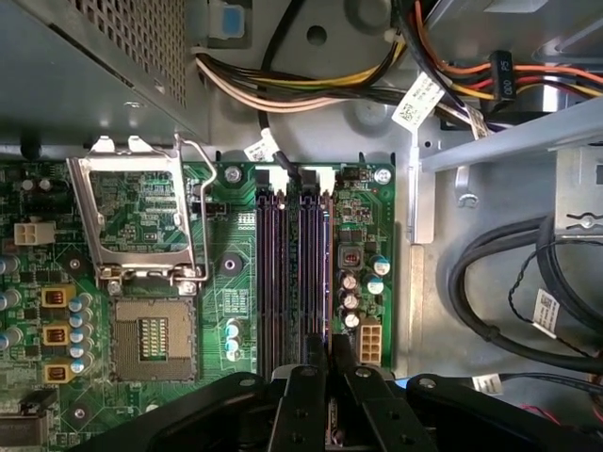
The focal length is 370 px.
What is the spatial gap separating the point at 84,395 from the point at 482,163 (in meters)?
0.235

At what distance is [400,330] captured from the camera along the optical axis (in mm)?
197

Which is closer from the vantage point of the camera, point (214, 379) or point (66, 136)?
point (66, 136)

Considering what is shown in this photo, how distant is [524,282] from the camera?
20.0 centimetres

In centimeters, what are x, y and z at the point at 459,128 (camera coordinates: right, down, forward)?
(7.7, -5.0, 18.2)

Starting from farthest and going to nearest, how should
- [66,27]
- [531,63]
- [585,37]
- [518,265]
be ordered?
[518,265]
[531,63]
[585,37]
[66,27]

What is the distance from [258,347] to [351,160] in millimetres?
104

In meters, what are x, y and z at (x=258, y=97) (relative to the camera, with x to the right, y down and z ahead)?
(-0.021, -0.063, 0.176)

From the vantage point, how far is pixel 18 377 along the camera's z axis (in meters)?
0.180

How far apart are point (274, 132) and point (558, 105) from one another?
0.143m

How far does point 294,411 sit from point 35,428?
16.9 cm

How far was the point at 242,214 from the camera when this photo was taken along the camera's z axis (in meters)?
0.180

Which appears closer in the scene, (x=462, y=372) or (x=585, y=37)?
(x=585, y=37)

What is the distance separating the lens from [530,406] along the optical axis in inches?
7.88

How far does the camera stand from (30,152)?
18.1 cm

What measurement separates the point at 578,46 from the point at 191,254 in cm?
19.1

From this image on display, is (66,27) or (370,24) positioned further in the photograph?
(370,24)

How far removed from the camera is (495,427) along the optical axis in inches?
3.36

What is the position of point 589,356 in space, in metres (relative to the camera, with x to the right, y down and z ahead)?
(0.139, 0.061, 0.179)

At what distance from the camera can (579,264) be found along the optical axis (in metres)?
0.197

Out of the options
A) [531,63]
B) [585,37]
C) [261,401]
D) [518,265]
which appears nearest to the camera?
[261,401]

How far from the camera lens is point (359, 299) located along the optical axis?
0.179m

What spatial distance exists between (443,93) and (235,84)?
0.293ft
